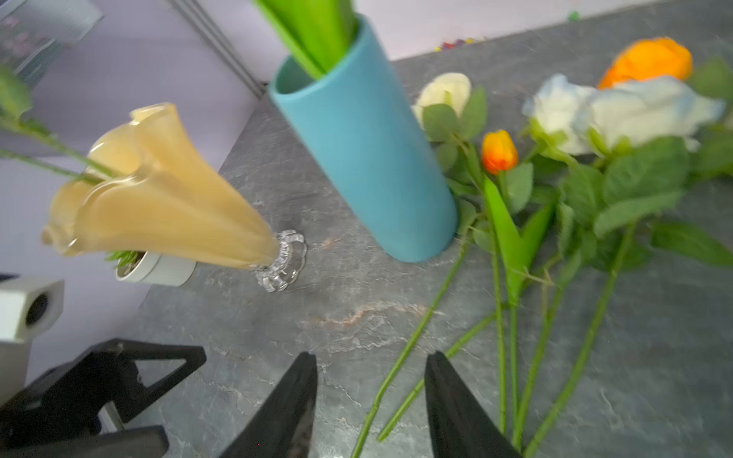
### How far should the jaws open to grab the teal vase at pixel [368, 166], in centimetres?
7.3 centimetres.

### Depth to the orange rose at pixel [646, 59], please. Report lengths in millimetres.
235 millimetres.

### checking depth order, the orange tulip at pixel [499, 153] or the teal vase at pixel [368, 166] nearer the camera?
The teal vase.

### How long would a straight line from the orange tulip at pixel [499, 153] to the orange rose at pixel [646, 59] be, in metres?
0.144 metres.

